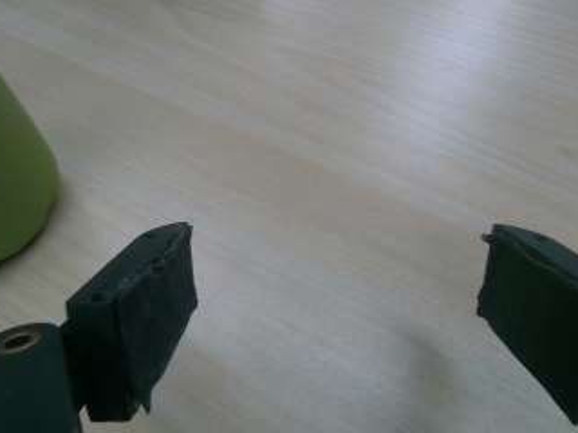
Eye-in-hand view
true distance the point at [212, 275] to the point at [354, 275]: 4.9 cm
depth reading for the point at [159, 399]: 11.1 cm
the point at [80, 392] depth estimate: 6.2 cm
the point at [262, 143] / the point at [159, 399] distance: 10.4 cm
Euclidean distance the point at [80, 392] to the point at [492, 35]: 25.9 cm
